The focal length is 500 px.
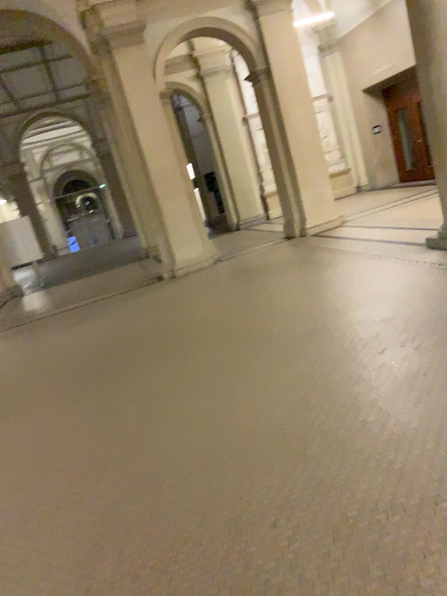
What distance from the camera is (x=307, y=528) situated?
6.58 ft

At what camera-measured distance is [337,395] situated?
303cm

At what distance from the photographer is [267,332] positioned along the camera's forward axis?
453cm

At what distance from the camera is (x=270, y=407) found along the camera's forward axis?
3115mm

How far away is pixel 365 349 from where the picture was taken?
11.8ft

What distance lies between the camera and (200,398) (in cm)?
354

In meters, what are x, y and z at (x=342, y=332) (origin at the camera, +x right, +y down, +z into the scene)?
(0.98, 0.34, 4.05)

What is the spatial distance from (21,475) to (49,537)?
0.86 metres

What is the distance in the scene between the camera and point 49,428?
3789 millimetres

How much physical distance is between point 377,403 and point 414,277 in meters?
2.43

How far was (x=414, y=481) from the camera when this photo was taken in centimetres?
210

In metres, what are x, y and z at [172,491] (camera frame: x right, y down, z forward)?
(-0.25, 1.01, 2.52)

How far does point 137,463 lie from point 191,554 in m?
0.93

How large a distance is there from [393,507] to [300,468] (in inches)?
20.5

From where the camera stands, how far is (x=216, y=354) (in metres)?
4.35

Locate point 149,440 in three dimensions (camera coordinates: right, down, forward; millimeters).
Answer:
(-464, 939, 3137)

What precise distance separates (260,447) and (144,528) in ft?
2.43
